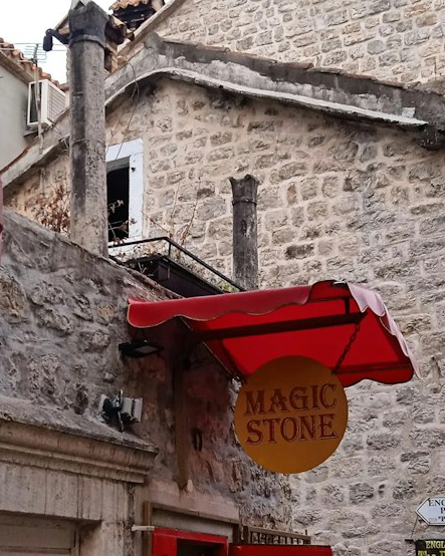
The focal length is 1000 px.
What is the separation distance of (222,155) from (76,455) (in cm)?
646

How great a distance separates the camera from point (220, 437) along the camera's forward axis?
5876 mm

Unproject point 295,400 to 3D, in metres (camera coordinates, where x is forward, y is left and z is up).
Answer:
(5.14, -0.38, -0.63)

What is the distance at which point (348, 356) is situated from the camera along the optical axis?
562 centimetres

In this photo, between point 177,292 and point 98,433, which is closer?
point 98,433

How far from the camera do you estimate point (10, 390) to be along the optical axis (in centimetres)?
405

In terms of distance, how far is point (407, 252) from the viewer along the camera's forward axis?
951 centimetres

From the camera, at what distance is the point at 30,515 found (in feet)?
13.5

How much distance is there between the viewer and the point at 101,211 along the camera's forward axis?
5251mm

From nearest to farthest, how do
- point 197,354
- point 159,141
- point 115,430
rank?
point 115,430, point 197,354, point 159,141

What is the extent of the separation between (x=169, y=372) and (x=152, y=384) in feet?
0.71

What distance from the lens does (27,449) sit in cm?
395

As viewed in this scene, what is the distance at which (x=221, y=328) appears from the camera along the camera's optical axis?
17.1 feet

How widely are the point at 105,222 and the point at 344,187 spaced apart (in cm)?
507

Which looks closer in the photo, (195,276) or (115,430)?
(115,430)

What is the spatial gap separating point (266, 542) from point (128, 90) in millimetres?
6017

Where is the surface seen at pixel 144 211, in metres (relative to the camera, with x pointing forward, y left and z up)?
(10.67, 0.82, 0.68)

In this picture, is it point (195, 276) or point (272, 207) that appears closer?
point (195, 276)

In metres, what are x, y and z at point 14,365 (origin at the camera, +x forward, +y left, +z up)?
(4.11, 0.85, -0.36)

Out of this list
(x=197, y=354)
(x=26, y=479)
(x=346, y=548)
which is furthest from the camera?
(x=346, y=548)

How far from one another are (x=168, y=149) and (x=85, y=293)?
607 cm

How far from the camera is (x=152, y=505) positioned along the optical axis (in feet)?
15.9

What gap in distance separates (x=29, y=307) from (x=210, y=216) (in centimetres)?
610
